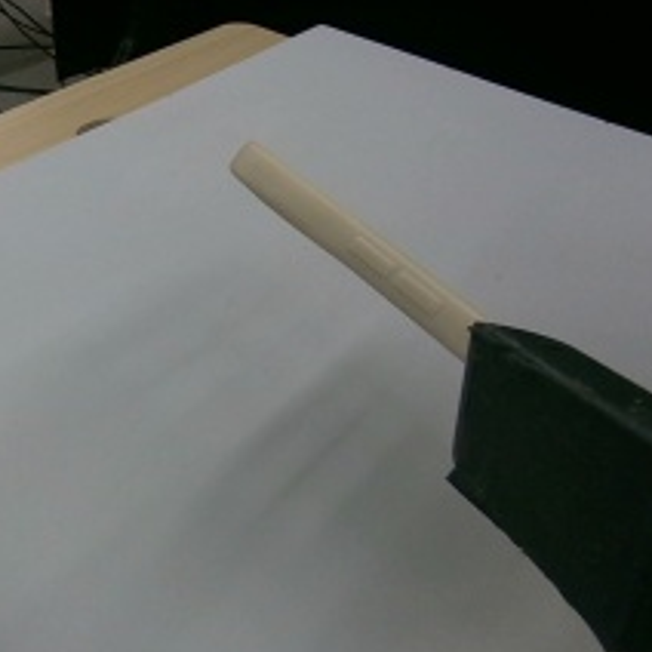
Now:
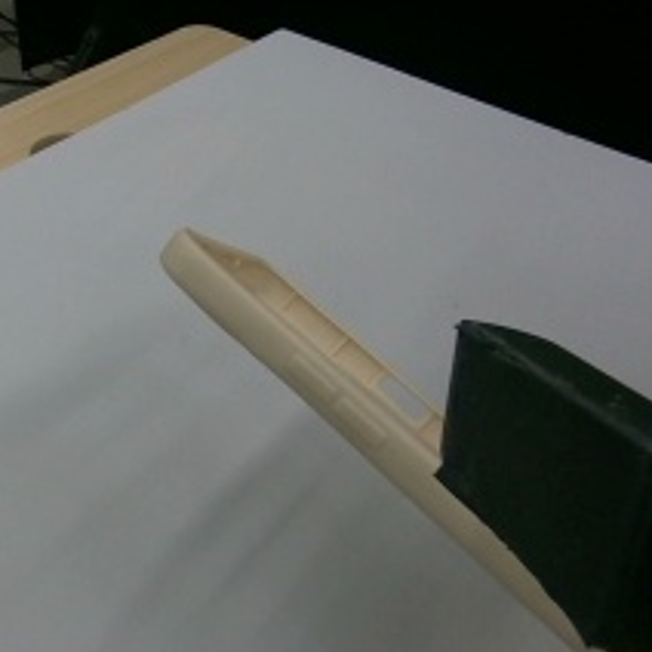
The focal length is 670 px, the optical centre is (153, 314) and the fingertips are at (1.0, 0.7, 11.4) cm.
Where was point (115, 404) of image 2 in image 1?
[160, 353]
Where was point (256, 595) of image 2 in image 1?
[298, 527]
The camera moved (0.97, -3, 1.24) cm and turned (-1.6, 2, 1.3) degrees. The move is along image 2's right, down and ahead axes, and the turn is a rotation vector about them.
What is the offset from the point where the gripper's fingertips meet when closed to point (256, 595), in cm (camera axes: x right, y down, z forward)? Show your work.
In image 1: (298, 527)
Lens distortion: small
With the camera's turn undone = (298, 527) rotated by (1.6, -2, -1.3) degrees = (277, 502)
Parallax in y = 502 - 595 = -93 px
Pixels from centre = 502 - 314 = 188 px
Depth = (focal length · move down - pixels from centre · move ahead) / parallax = (670 · (-3) - 188 · 1.24) / (-93) = (-2010 - 233.12) / (-93) = -2243.12 / (-93) = 24.1 cm
Right of the camera = (x - centre x) · depth / focal length = (256 - 153) · 24.1 / 670 = 3.7 cm
Down from the camera = (y - centre y) · depth / focal length = (595 - 314) · 24.1 / 670 = 10.1 cm
From the fingertips = (right, down, depth) - fingertips = (3.7, 10.1, 24.1) - (1.0, 0.7, 11.4) = (2.7, 9.4, 12.7) cm
If I closed now, would that point be between the fingertips? no
